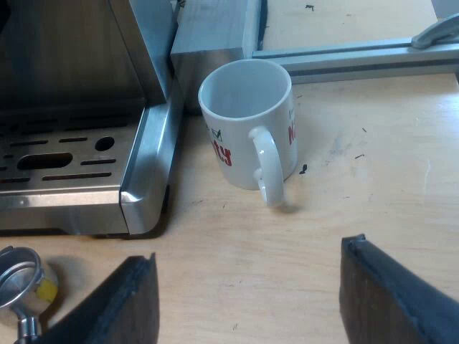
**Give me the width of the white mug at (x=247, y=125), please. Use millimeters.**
78 millimeters

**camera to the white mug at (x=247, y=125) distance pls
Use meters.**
0.357 meters

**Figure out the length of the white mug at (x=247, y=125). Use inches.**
4.7 inches

